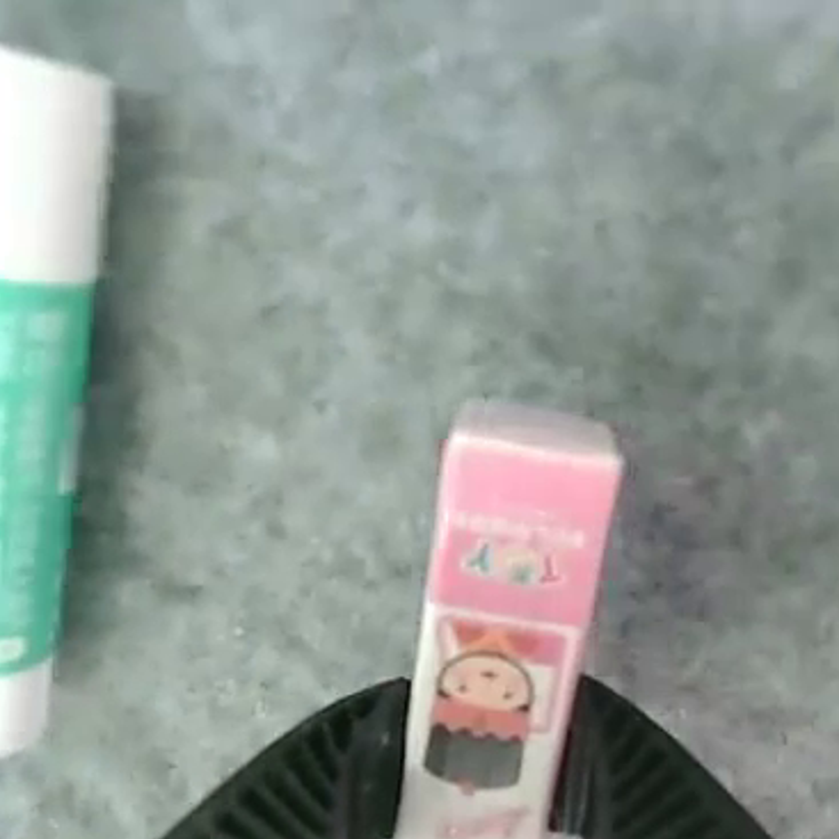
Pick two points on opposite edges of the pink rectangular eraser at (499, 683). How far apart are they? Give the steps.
Real span ≈ 1.7 cm
Edges: (417, 667), (571, 697)
Apparent span = √((571 - 417)² + (697 - 667)²) = 157 px
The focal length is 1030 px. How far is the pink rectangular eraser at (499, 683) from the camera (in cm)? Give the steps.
Distance = focal length × real span / apparent span = 1030 × 1.7 / 157 = 11.2 cm
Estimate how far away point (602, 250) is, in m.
0.125
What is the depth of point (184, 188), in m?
0.124
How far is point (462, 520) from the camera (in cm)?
10.5
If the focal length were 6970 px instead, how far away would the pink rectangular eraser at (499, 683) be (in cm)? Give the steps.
Distance = focal length × real span / apparent span = 6970 × 1.7 / 157 = 75.5 cm
